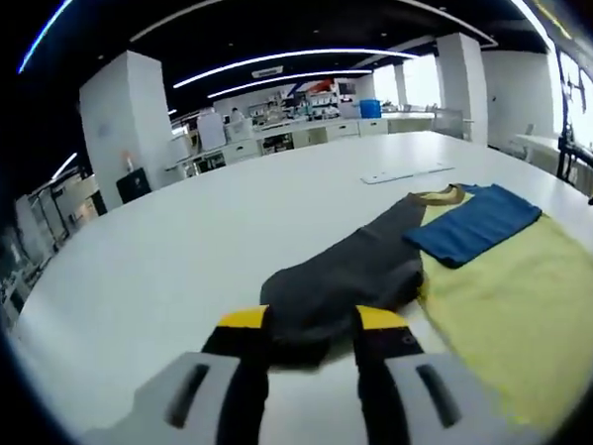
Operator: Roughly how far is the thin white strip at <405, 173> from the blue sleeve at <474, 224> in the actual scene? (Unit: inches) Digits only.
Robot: 10.2
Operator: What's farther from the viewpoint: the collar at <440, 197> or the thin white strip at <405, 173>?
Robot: thin white strip
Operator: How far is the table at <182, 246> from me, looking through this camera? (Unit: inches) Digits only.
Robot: 14.3
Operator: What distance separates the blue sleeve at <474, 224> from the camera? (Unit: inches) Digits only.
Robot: 9.0
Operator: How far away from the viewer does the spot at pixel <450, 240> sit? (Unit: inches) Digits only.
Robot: 8.6
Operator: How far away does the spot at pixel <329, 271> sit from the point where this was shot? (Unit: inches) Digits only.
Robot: 8.8
